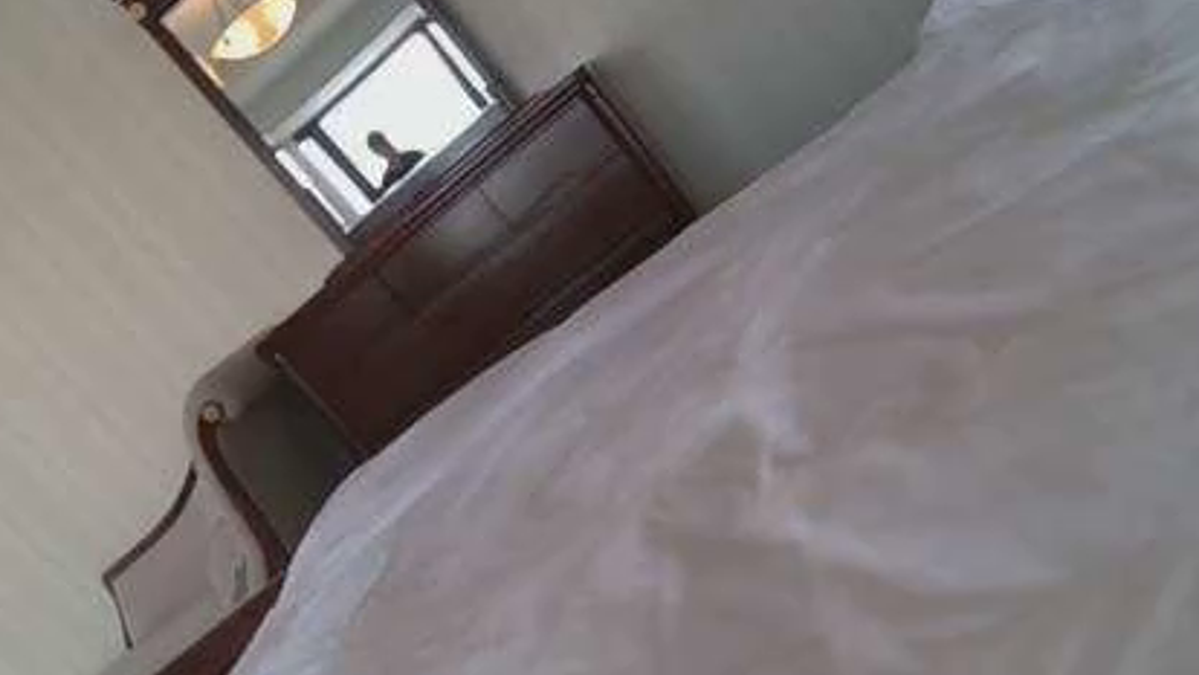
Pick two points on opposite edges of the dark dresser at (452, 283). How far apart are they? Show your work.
Physical span ≈ 112.9 cm
Opposite edges: (310, 395), (639, 138)
Span in the image = √((639 - 310)² + (395 - 138)²) = 417 px
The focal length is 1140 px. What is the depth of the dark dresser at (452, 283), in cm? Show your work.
Depth = focal length · physical span / span in the image = 1140 · 112.9 / 417 = 308.6 cm
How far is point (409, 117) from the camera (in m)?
3.291
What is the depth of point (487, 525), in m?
0.890
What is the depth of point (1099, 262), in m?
0.547
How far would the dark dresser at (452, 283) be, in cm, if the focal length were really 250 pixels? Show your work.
Depth = focal length · physical span / span in the image = 250 · 112.9 / 417 = 67.7 cm
